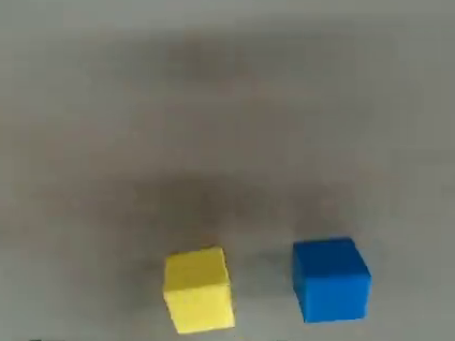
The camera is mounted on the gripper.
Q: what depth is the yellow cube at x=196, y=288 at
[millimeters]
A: approximately 325 millimeters
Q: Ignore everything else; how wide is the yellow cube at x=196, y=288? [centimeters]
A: approximately 5.4 centimeters
